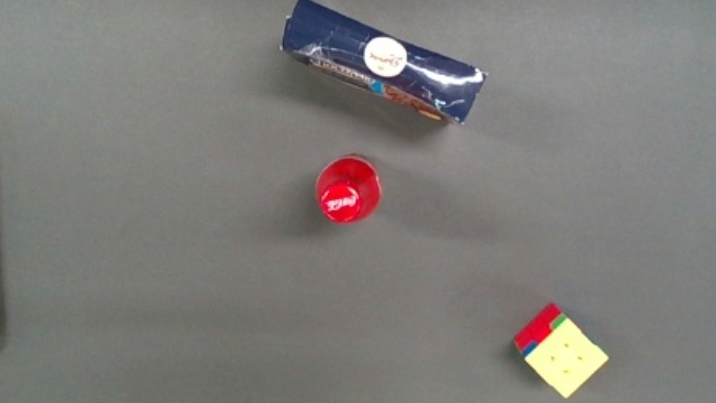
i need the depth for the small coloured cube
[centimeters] 55.6
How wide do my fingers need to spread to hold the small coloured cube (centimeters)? 7.3
